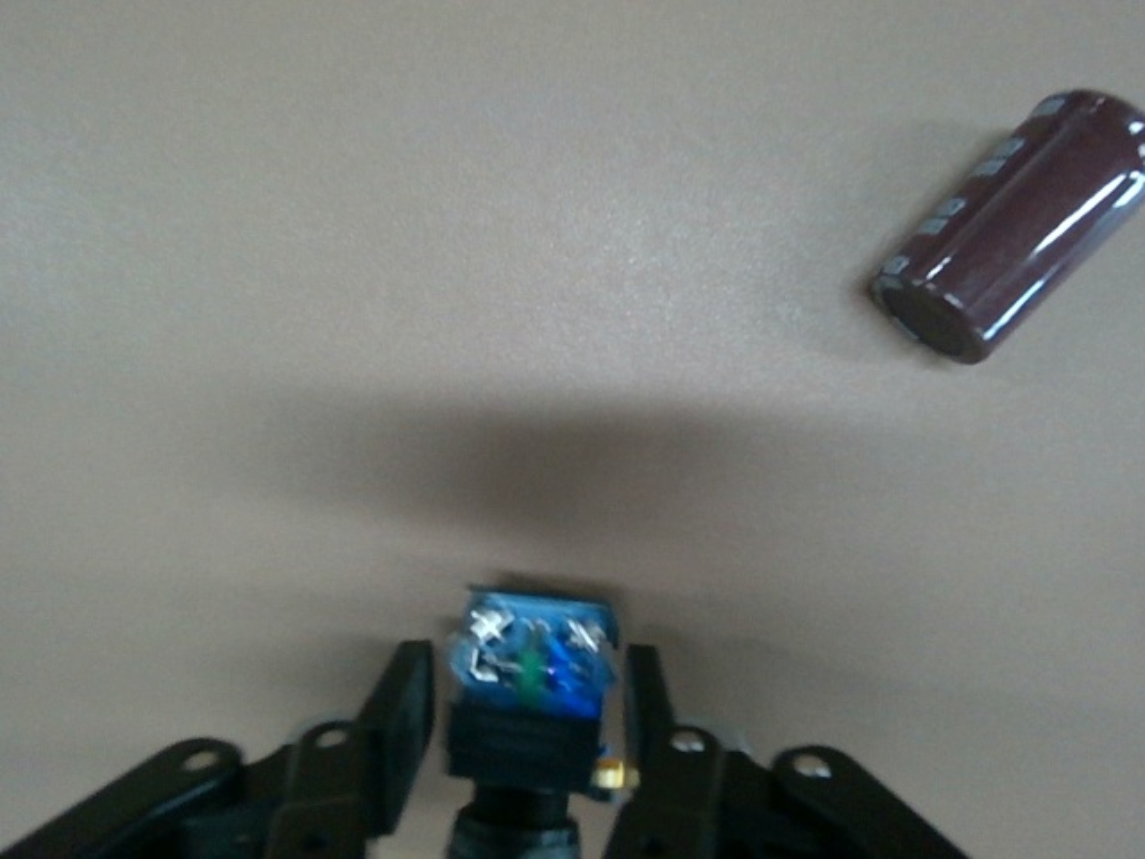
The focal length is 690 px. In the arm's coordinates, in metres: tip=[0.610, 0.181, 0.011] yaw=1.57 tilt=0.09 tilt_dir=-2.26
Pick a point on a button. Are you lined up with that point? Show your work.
Button: at (530, 679)
Going straight down, the gripper lands at: (531, 684)
Gap right in the image ≈ 0.000 m
Gap up in the image ≈ 0.004 m
Image right, in the arm's axes = (cos(yaw), sin(yaw)) = (cos(1.57), sin(1.57)) = (0.001, 1.000)
Image up, in the arm's axes = (-sin(yaw), cos(yaw)) = (-1.000, 0.001)
Move = gap right × image right + gap up × image up = 0.000 × (0.001, 1.000) + 0.004 × (-1.000, 0.001) = (-0.004, 0.000) m
Goal = tip + move = (0.610, 0.181) + (-0.004, 0.000) = (0.606, 0.181) m
Distance to move = √((-0.004)² + 0.000²) = 0.004 m
Lined up (within 0.02 m)? 0.004 < 0.02, so yes
